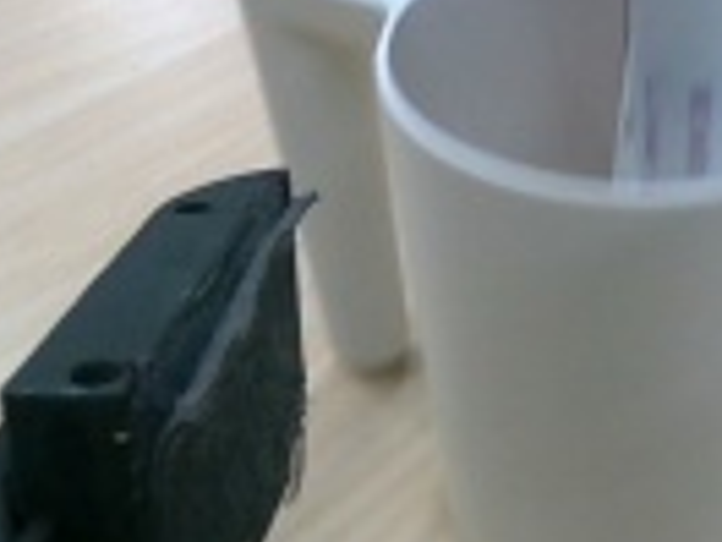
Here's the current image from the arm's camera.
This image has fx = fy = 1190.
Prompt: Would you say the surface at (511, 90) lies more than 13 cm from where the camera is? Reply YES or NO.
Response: YES

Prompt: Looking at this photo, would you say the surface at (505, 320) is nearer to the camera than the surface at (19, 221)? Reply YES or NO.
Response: YES

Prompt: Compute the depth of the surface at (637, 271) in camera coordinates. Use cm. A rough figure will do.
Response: 14 cm

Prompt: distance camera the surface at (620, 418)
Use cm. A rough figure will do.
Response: 16 cm

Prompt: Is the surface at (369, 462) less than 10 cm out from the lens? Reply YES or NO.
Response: NO

